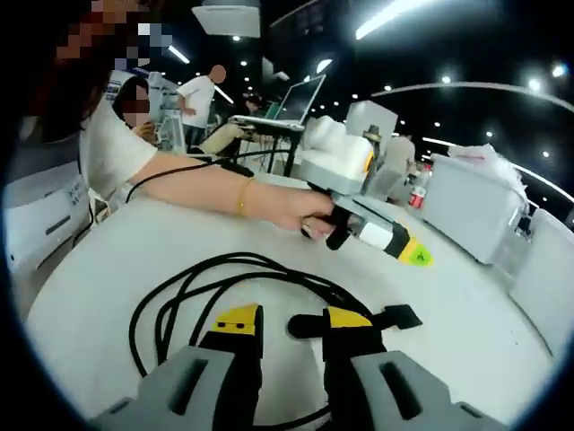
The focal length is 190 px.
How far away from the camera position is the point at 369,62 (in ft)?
8.186

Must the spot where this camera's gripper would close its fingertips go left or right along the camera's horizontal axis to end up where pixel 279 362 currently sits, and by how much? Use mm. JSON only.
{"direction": "left", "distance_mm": 24}

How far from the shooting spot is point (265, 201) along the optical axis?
0.234m

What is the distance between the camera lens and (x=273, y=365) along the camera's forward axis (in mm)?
93

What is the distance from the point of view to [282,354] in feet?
0.337

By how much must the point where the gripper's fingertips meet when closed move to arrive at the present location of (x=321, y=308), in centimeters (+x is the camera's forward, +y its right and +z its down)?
(2.5, 0.9, 2.7)

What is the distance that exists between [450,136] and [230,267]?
18.522ft

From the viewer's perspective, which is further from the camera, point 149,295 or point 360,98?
point 360,98

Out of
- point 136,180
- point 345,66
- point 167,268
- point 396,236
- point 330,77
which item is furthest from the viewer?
point 330,77

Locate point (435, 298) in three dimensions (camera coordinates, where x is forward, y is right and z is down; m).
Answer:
(0.196, 0.192, 0.116)

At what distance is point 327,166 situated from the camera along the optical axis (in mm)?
184

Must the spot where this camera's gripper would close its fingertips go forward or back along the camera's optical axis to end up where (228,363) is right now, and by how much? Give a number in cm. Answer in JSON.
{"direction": "back", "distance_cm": 7.8}

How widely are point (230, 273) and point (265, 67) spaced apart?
1.655 m

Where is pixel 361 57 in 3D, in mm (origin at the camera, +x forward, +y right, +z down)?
(2434, 1166, -2881)

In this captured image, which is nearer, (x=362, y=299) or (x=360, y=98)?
(x=362, y=299)

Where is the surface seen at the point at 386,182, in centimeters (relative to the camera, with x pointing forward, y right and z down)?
(156.1, 78.9, -29.4)

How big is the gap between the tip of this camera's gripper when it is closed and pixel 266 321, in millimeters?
43

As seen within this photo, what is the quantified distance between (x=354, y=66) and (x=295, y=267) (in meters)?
4.195

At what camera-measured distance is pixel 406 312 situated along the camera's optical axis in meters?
0.164

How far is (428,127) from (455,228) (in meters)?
5.057

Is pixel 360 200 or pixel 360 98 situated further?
pixel 360 98

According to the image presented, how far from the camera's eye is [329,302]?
159mm

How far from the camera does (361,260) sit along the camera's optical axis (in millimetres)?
250

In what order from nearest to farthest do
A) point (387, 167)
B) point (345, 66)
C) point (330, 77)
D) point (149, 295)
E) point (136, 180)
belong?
point (149, 295), point (136, 180), point (387, 167), point (345, 66), point (330, 77)

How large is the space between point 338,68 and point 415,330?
14.665 feet

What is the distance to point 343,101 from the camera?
4.619 meters

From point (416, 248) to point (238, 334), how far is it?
0.562 ft
